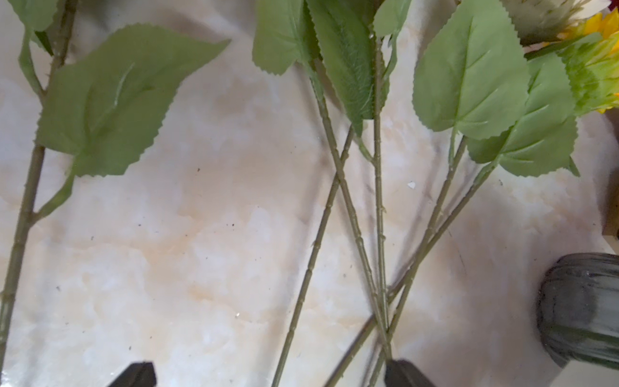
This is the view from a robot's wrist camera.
the spot at pixel x=355, y=51 depth from viewpoint	20.3 cm.
the spot at pixel x=266, y=262 camera distance	19.3 cm.
the spot at pixel x=399, y=217 z distance from camera	24.6 cm.
camera depth of the spot at pixel x=359, y=291	22.6 cm.
Euclidean distance the spot at pixel x=69, y=119 to the spot at pixel x=355, y=51	15.9 cm.
